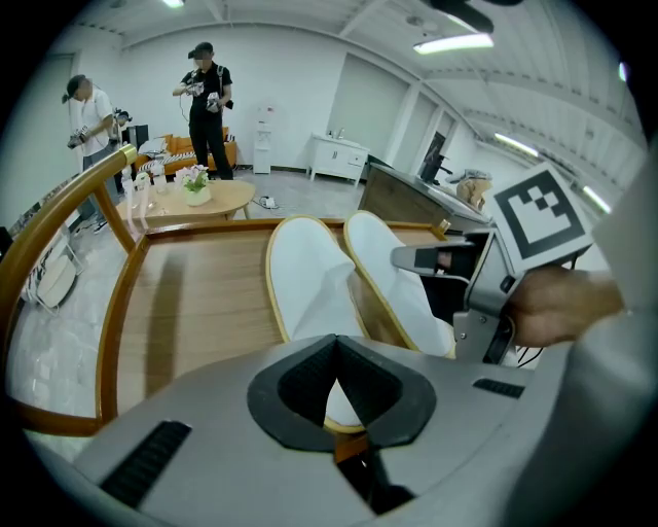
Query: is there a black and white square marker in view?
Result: yes, on the right
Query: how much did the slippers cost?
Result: can't tell from the photo
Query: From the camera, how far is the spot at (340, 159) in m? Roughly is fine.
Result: Depth: 2.5m.
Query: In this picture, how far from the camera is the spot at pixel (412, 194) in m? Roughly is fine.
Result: Depth: 0.5m.
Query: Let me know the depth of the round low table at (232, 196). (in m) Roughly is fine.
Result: The camera is 0.7m from the round low table at (232, 196).
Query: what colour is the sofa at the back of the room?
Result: orange
